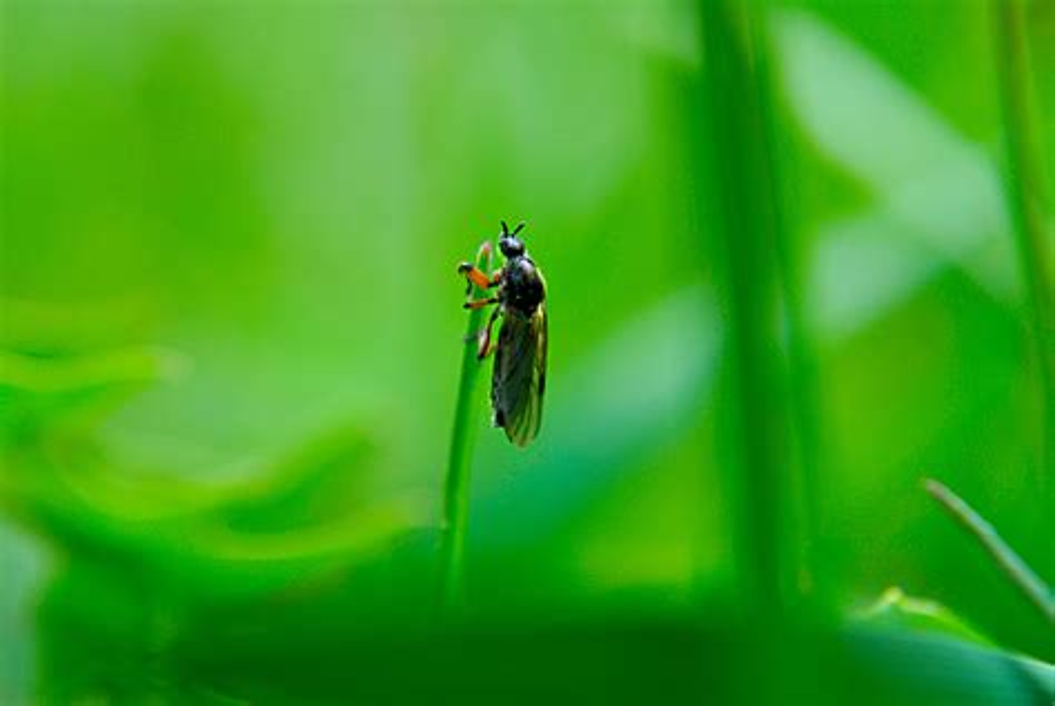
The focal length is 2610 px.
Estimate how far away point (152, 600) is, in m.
0.109
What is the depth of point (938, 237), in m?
0.154
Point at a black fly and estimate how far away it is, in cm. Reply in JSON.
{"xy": [515, 337], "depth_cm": 12.3}
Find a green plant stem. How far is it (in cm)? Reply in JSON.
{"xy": [459, 462], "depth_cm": 9.0}
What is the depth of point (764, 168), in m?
0.081
